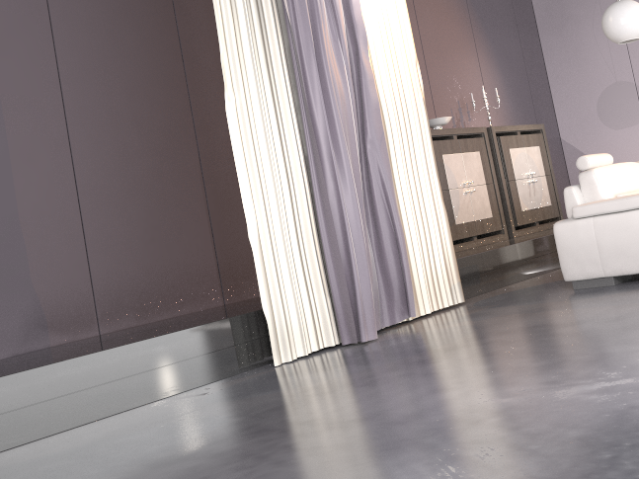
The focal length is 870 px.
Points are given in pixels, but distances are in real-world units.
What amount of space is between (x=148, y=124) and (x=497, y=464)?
4.10 meters

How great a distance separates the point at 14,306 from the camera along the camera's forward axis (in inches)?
195

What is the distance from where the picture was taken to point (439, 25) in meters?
8.56

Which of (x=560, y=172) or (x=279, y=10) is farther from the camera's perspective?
(x=560, y=172)

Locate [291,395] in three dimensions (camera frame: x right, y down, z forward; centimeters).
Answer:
(-12, 65, 377)

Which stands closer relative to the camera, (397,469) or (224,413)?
(397,469)

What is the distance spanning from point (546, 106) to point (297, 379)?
22.3 feet

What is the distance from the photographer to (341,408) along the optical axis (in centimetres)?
330

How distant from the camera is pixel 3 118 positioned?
5.02m

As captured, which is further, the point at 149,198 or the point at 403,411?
the point at 149,198

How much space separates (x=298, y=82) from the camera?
5.00m

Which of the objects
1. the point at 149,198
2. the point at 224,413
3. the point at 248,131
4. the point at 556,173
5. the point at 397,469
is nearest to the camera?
the point at 397,469

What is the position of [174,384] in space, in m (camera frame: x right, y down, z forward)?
(-0.72, 0.71, 4.44)

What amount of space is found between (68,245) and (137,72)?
1.28 meters

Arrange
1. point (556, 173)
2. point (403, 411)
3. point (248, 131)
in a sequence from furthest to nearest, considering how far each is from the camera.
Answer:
point (556, 173)
point (248, 131)
point (403, 411)

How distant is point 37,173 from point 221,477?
3060mm

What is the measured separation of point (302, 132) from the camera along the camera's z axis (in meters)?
5.15

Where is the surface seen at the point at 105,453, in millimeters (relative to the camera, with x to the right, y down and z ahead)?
(-781, 776, 3298)

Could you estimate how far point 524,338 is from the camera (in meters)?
4.11

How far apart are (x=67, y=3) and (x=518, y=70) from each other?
5.67 m

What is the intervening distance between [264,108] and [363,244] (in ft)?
3.19

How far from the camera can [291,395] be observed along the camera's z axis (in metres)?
3.77

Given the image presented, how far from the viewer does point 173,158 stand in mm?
5889
